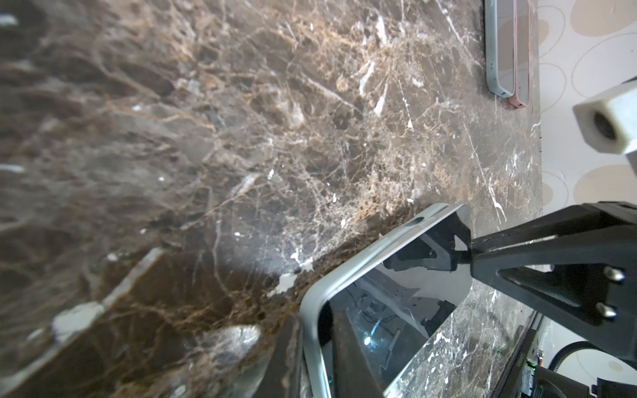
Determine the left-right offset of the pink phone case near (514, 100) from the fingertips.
right by 275 mm
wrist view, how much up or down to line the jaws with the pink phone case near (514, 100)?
up by 64 mm
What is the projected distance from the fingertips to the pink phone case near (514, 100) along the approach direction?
263 mm
